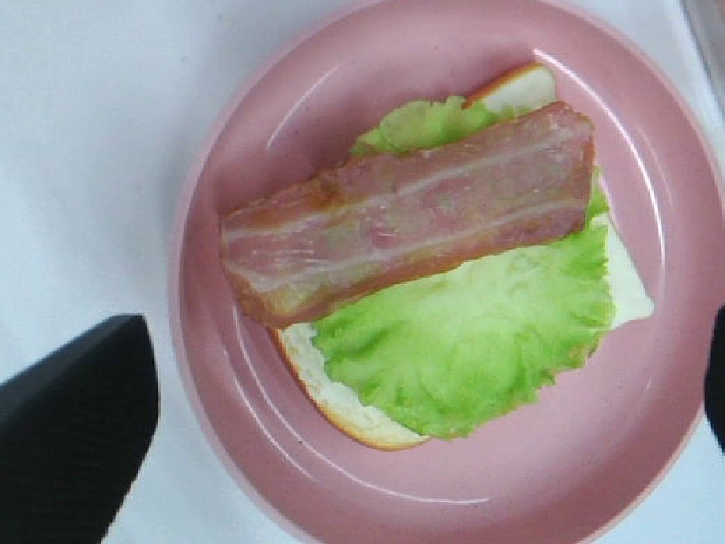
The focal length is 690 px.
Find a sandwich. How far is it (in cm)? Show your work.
Location: (444, 270)
Endpoints: (289, 366), (597, 170)
Apparent size = sqrt((597 - 289)**2 + (366 - 170)**2) = 365 px
Physical size ~ 12.8 cm
Distance = focal length * physical size / apparent size = 690 * 12.8 / 365 = 24.2 cm
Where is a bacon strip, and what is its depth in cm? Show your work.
Location: (380, 221)
Endpoints: (226, 274), (592, 154)
Apparent size = sqrt((592 - 226)**2 + (274 - 154)**2) = 385 px
Physical size ~ 13.0 cm
Distance = focal length * physical size / apparent size = 690 * 13.0 / 385 = 23.3 cm
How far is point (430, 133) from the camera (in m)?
0.240
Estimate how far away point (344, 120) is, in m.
0.251
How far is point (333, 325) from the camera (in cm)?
23.1
